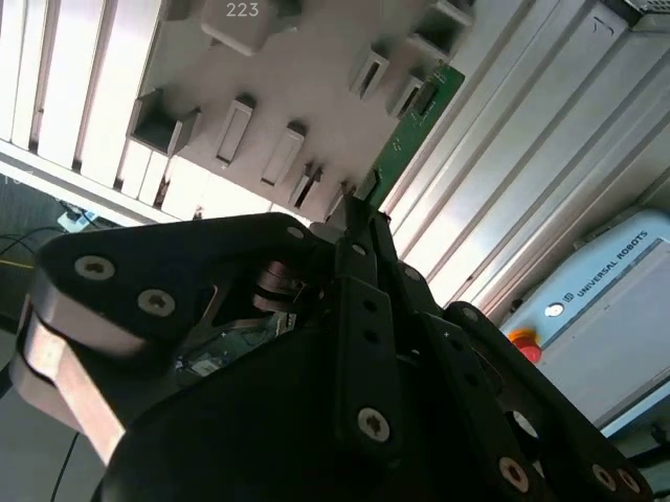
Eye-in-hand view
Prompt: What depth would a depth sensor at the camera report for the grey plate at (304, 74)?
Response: ~33.0 cm.

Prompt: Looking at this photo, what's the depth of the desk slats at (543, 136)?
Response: ~35.4 cm.

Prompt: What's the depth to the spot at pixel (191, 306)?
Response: ~7.8 cm.

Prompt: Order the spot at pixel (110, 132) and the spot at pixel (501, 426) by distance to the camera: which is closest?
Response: The spot at pixel (501, 426).

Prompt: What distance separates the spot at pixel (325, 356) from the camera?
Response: ~8.5 cm.

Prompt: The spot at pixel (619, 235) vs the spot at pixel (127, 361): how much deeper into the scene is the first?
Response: ~29.1 cm.

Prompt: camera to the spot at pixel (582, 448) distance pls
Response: ~8.8 cm.

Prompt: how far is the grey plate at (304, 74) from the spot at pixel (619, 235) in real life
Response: ~30.5 cm.

